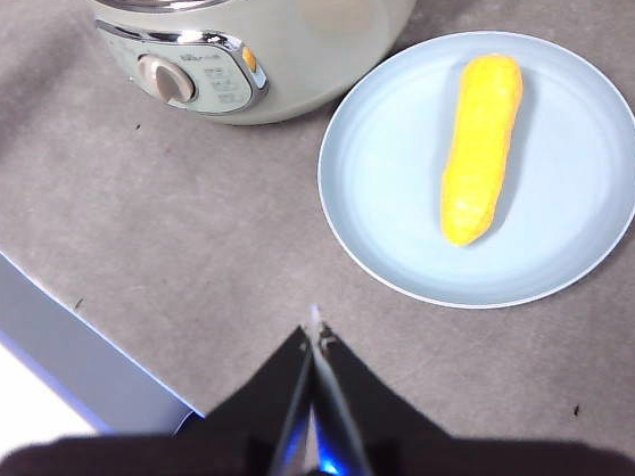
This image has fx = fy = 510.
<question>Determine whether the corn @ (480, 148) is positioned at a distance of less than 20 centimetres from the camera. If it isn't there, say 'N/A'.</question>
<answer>no</answer>
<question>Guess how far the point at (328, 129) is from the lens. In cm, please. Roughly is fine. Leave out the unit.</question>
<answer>37</answer>
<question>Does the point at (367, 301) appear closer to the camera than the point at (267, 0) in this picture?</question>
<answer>no</answer>
